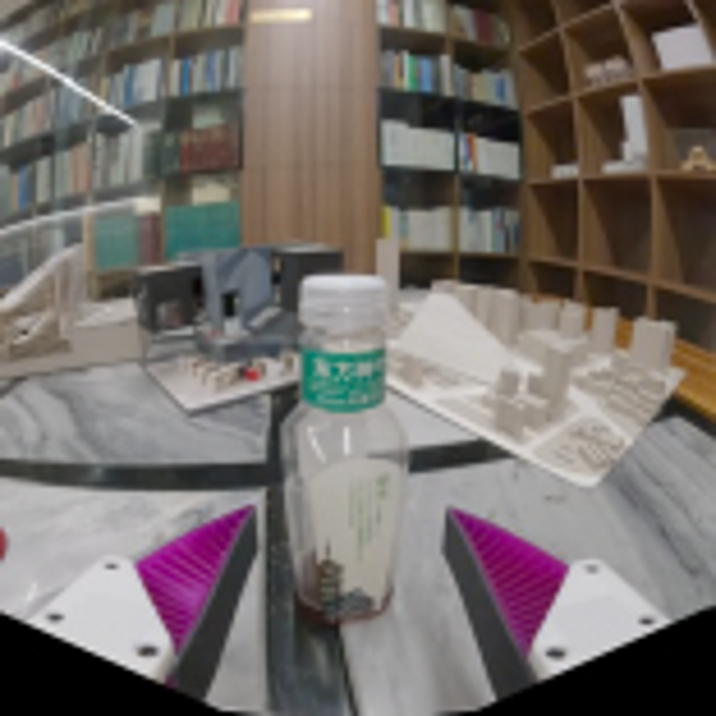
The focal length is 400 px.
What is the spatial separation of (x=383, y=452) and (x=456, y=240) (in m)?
2.292

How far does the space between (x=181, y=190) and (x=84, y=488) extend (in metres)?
2.043

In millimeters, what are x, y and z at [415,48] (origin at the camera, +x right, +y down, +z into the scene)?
(391, -2044, 2031)

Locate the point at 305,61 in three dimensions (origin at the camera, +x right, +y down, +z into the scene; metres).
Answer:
(-0.285, -1.662, 1.779)

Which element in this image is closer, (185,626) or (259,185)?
(185,626)

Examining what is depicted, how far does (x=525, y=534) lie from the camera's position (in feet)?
0.939

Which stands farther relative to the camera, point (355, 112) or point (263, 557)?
point (355, 112)

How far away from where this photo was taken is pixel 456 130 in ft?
8.101

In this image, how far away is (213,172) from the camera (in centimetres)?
191.2

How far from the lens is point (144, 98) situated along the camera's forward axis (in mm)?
1663

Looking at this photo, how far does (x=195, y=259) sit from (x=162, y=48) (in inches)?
84.49

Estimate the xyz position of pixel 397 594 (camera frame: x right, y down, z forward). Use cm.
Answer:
(2.7, 16.1, 24.0)

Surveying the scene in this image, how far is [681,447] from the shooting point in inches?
14.87

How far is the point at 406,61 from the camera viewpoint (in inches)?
74.00

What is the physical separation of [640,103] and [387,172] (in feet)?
4.936

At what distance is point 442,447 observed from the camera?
1.421ft

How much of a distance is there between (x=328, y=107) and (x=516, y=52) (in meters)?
1.355

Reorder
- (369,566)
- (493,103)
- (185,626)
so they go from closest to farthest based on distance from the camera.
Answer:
1. (185,626)
2. (369,566)
3. (493,103)

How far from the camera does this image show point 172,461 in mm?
393

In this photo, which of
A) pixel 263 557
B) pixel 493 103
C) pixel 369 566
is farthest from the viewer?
pixel 493 103

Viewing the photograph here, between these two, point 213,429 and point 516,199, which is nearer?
point 213,429

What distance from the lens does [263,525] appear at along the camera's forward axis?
0.308m

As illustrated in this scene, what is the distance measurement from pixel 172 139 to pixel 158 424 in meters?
1.990
